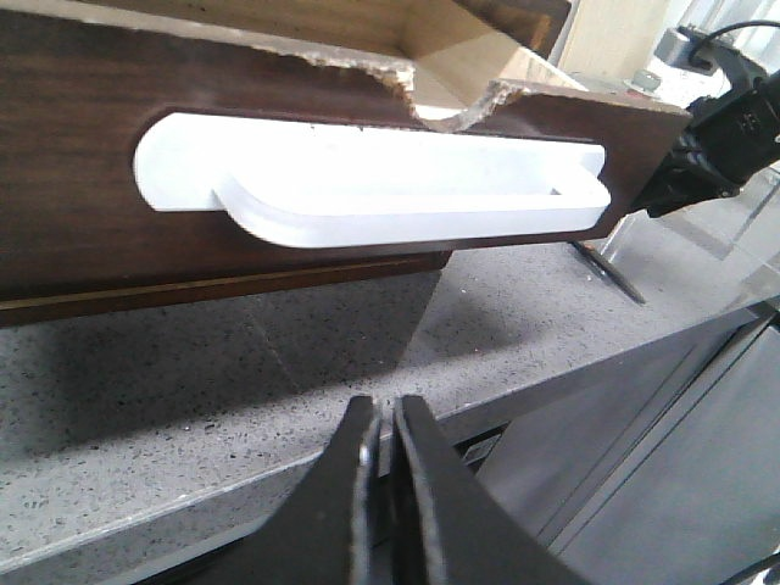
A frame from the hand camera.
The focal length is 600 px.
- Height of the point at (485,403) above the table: 0.000m
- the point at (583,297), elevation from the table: 0.000m
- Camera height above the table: 0.251m
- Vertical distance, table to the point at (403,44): 0.126m
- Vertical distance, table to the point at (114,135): 0.165m
